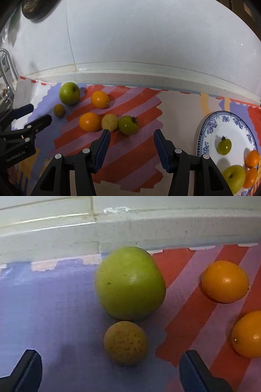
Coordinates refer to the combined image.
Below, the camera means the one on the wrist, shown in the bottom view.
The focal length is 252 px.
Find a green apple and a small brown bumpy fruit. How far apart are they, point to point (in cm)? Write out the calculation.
Green apple: at (129, 282), depth ≈ 15.1 cm
Small brown bumpy fruit: at (125, 341), depth ≈ 14.0 cm
Gap across the image ≈ 3.4 cm
Depth gap = 15.1 - 14.0 = 1.1 cm
Distance = sqrt(gap across the image^2 + depth gap^2) = sqrt(3.4^2 + 1.1^2) = 3.6 cm
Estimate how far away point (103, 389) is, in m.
0.141
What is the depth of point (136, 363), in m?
0.152
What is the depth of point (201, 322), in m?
0.171
